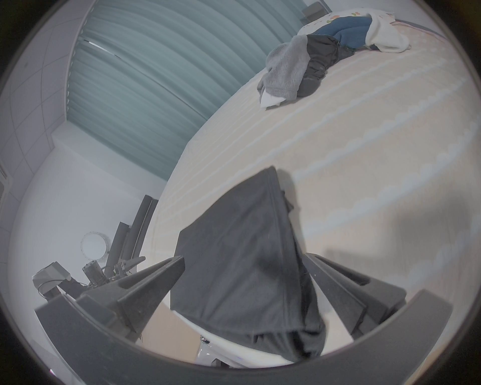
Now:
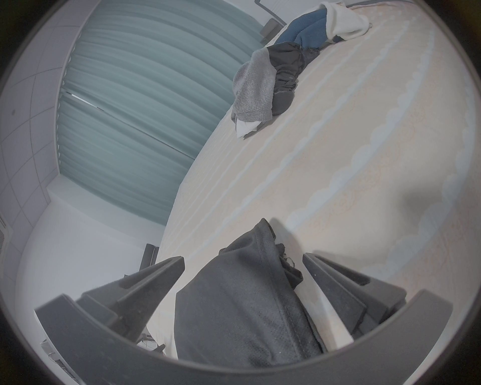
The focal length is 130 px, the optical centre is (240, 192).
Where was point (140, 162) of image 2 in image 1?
[152, 114]
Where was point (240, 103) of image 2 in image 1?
[271, 79]
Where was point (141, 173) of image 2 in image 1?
[150, 125]
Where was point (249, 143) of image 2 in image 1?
[270, 114]
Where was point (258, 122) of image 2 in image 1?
[283, 98]
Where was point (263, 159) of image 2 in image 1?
[281, 130]
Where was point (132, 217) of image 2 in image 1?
[135, 168]
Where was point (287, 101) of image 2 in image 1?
[313, 88]
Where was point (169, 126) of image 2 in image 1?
[187, 82]
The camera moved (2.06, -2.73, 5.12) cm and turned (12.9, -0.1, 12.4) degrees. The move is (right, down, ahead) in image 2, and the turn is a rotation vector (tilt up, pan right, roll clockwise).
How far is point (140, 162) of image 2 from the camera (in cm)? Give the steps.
Same point in image 1: (152, 114)
Lens distortion: too large to triangulate
Depth by eye ~ 146.1 cm
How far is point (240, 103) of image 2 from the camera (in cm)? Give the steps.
Same point in image 1: (271, 79)
Lens distortion: too large to triangulate
Depth by eye ~ 23.2 cm
